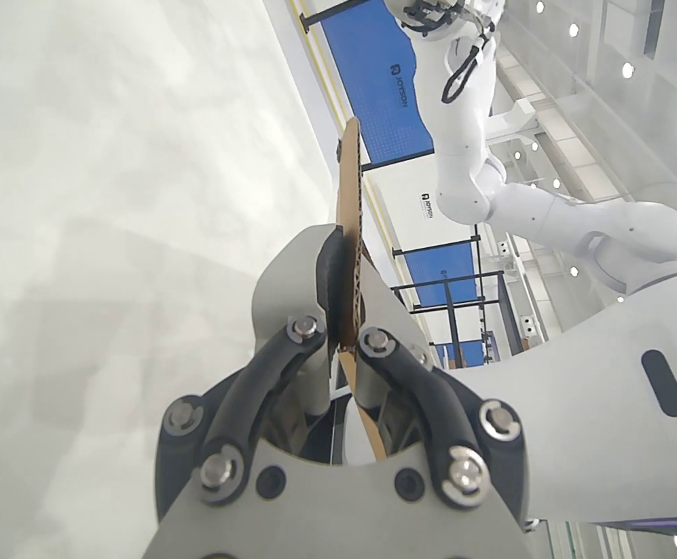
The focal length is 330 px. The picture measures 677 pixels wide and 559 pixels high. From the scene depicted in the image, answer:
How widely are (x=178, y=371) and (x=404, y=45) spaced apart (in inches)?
122.00

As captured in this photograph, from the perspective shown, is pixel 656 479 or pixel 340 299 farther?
pixel 656 479

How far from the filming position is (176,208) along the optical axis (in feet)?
0.853

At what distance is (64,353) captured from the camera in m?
0.171

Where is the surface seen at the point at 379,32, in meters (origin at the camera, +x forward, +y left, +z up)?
(2.478, -0.336, 2.034)

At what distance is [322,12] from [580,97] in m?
4.323

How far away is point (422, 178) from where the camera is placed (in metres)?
3.458

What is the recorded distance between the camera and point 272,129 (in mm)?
449

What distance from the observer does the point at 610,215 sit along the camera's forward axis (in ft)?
1.575

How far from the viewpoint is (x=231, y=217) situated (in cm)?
33.3

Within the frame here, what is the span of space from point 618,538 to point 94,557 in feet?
21.390

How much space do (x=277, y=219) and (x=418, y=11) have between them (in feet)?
0.915

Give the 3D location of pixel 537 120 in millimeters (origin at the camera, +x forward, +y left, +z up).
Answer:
(4936, -3229, 2562)

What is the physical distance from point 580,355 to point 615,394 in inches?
2.30

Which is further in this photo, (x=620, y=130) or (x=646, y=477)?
(x=620, y=130)

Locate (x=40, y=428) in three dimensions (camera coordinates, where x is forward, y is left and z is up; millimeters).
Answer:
(155, 146, -73)

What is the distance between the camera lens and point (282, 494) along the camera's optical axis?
0.059m

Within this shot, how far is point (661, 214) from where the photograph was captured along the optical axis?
437mm

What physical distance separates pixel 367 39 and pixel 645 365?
304.3cm

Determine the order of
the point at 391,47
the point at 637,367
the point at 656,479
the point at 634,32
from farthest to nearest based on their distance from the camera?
the point at 634,32, the point at 391,47, the point at 637,367, the point at 656,479

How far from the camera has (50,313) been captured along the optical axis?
0.544 feet

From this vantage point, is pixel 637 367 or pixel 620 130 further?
pixel 620 130

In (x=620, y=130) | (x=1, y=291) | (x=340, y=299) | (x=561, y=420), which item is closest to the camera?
(x=340, y=299)
